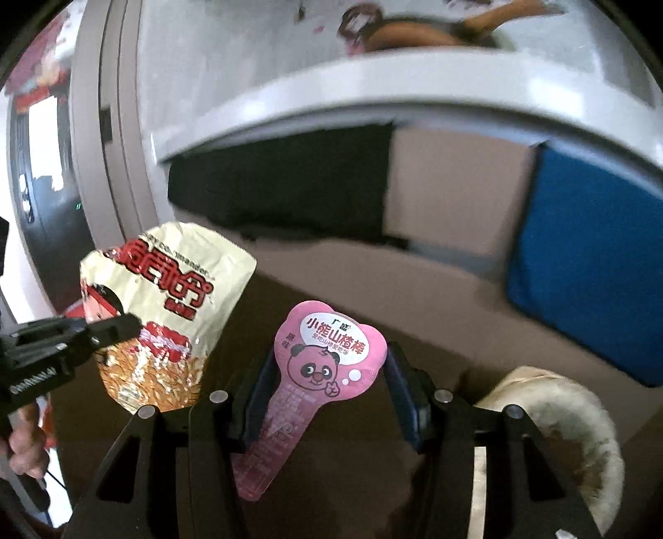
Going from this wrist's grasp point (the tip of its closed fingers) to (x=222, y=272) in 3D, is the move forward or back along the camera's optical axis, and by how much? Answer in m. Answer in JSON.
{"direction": "forward", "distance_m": 0.067}

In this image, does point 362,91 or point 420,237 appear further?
point 420,237

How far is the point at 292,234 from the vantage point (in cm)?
40.0

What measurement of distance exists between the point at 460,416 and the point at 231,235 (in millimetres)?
582

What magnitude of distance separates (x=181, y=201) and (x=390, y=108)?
0.58 m

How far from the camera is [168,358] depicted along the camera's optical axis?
0.15 m

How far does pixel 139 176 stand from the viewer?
24.26 inches

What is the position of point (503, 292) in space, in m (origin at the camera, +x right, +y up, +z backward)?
(0.199, -0.014, -0.244)

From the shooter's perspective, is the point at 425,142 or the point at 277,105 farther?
the point at 277,105

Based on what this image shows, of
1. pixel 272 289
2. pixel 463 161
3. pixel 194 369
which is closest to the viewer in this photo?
pixel 194 369

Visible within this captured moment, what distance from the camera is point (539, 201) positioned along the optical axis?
0.17 metres

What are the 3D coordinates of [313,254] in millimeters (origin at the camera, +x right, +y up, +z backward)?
(-26, 42, -413)

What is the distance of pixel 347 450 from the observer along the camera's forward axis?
0.21 m

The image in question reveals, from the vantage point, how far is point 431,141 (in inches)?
8.74

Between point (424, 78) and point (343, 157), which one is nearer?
point (424, 78)

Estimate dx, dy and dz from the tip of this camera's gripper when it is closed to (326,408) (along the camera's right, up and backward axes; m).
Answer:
(-0.005, -0.106, -0.131)

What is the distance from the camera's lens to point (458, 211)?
24.2 cm

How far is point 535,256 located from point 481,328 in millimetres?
124

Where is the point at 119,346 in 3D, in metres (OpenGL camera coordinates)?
(-0.145, -0.045, -0.127)

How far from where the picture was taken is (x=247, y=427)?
6.9 cm

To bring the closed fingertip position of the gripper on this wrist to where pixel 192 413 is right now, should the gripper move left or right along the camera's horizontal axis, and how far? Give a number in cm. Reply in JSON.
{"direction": "left", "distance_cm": 4.6}

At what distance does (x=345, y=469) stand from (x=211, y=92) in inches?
40.00

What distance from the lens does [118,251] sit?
134 millimetres

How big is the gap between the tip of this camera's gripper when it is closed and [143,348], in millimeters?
132

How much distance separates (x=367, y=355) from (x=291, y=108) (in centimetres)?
31.2

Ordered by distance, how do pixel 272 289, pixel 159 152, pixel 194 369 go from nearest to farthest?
pixel 194 369 → pixel 272 289 → pixel 159 152

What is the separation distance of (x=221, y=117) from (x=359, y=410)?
50.3cm
